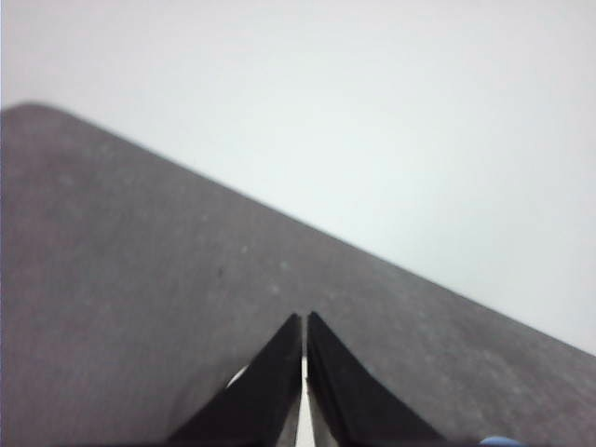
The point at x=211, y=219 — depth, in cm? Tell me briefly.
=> 62.5 cm from the camera.
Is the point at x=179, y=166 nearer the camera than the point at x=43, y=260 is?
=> No
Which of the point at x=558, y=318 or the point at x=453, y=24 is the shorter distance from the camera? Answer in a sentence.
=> The point at x=453, y=24 is nearer the lens.
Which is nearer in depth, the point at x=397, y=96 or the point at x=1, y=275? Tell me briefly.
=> the point at x=1, y=275
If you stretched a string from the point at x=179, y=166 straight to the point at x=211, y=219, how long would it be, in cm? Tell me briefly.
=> roughly 16.1 cm
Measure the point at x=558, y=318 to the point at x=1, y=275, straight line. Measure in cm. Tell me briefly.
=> 104.9 cm
